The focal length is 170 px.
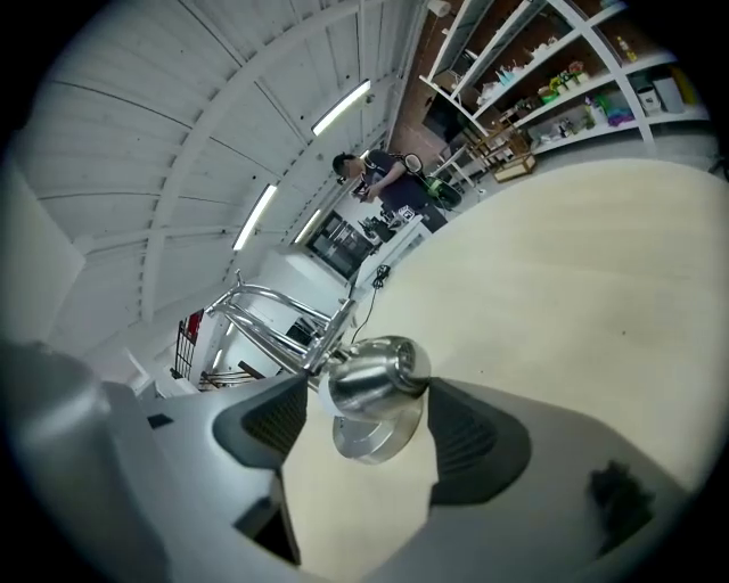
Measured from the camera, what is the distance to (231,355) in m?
4.45

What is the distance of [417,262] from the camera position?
1.714 ft

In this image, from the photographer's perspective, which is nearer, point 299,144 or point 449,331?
point 449,331

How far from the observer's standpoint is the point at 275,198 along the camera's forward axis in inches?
119.00

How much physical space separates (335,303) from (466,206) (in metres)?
3.92

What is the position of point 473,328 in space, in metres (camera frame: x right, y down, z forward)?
(0.133, 0.044, 0.192)

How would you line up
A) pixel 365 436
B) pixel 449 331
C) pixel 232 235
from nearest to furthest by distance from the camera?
pixel 365 436, pixel 449 331, pixel 232 235

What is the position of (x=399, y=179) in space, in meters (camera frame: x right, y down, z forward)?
(0.255, -0.906, 1.202)

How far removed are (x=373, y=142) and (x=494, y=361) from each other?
20.250 feet

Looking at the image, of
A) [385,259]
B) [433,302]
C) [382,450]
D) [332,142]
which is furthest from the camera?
[332,142]

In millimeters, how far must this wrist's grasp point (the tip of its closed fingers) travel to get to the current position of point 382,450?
118

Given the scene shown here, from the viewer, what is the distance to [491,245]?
26.2 cm

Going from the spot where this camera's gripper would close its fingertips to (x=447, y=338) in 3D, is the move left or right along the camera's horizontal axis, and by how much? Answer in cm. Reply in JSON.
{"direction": "right", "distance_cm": 11.7}

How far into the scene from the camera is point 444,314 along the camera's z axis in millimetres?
258

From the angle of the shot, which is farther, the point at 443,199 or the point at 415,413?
the point at 443,199

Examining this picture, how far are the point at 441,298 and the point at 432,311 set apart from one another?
2.9cm

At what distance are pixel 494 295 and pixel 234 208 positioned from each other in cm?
337.5

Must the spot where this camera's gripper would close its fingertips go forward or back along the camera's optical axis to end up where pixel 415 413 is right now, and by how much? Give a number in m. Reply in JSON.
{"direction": "forward", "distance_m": 0.047}

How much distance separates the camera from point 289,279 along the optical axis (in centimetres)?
452.3

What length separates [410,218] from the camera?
104.2cm

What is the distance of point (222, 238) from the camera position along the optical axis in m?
2.44

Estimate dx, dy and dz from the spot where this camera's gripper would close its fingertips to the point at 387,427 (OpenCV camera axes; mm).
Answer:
(29, 88, 44)

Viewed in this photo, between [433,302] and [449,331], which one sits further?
[433,302]

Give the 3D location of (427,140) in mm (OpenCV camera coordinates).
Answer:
(1594, -4020, 3474)

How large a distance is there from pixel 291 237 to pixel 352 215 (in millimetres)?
1988

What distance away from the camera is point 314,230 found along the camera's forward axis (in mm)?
4808

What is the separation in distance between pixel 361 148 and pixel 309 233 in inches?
121.28
